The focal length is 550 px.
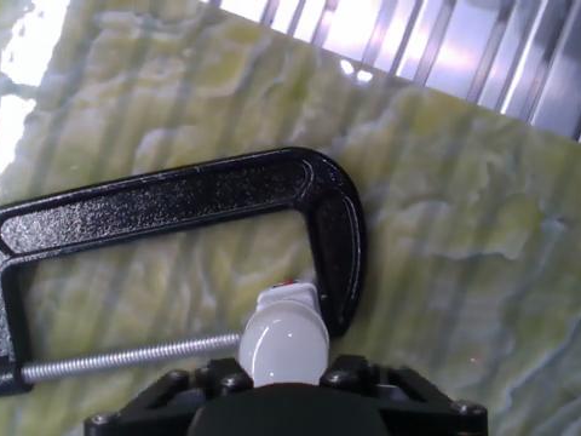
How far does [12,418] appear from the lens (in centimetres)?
41.5

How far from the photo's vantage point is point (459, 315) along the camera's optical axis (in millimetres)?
397

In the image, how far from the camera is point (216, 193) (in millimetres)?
389

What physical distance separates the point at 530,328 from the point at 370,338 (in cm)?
11.5

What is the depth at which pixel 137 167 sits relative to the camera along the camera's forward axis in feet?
1.324

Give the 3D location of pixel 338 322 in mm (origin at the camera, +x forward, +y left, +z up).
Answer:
(382, -33, -73)

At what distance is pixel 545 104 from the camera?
0.390 metres

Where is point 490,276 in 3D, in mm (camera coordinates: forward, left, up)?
(395, -145, -42)

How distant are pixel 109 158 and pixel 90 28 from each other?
9.5cm

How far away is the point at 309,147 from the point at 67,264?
0.653 ft

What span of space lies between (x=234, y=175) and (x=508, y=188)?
0.197 m

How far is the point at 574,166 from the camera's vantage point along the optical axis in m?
0.389

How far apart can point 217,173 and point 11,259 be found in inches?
6.28

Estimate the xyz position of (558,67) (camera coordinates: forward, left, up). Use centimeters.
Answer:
(38.9, -19.1, 10.8)

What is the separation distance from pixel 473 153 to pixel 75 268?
303 mm

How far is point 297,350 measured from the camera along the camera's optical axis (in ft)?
0.998

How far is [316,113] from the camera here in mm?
396

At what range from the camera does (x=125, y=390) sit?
1.347 feet
